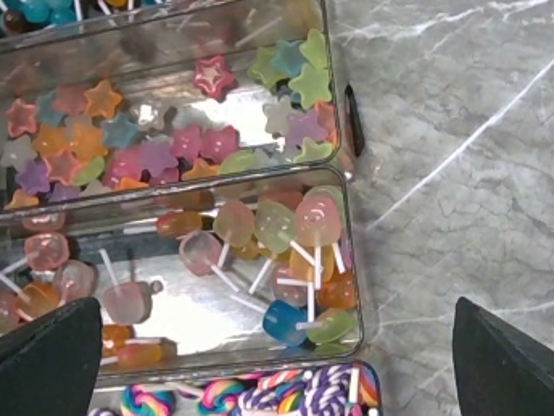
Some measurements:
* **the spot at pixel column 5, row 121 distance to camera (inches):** 14.6
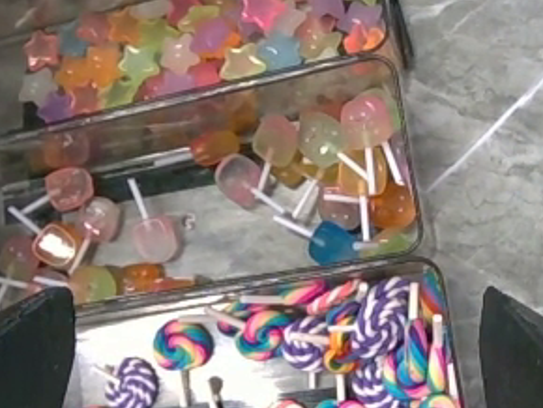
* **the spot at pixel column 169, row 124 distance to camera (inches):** 12.9
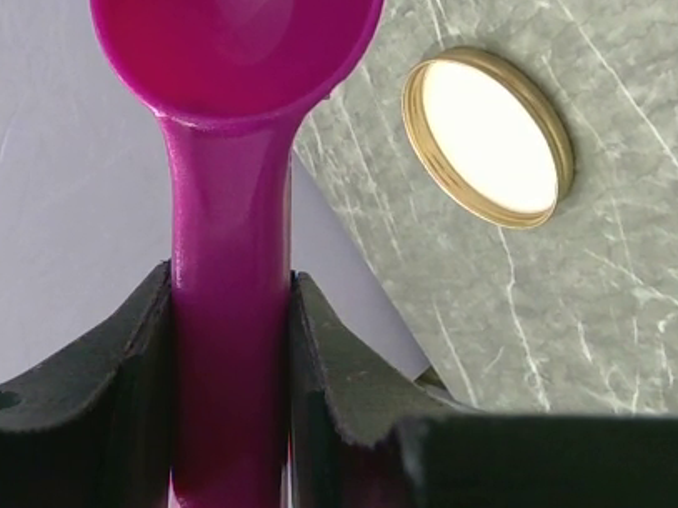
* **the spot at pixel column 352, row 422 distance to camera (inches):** 2.7
